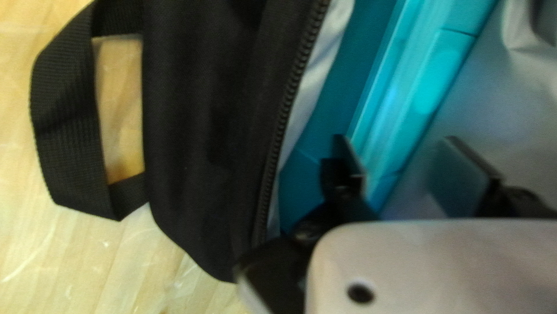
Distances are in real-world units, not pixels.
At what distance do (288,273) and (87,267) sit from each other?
0.160 metres

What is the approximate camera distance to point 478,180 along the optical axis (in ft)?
0.400

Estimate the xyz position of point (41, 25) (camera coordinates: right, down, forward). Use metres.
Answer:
(-0.096, -0.052, 0.125)

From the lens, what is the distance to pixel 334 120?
0.558 ft

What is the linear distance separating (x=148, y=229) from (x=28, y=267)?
6.5 cm

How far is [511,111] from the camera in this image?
0.512 ft

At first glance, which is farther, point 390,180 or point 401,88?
point 390,180

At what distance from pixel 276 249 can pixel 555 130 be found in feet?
0.473

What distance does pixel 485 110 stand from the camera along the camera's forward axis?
0.541 ft

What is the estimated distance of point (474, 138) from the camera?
16.8 centimetres

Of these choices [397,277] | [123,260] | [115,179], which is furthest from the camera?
[123,260]

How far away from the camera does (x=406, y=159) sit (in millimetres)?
191

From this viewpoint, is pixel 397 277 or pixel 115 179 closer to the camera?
pixel 397 277

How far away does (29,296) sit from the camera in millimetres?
175

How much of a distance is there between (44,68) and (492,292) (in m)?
0.170

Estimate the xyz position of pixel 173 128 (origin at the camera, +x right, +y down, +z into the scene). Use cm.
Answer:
(-5.4, -1.3, 16.5)

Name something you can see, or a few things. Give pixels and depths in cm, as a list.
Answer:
- lunch box (427, 87): 16.6 cm

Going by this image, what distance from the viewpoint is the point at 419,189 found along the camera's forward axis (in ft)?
0.617
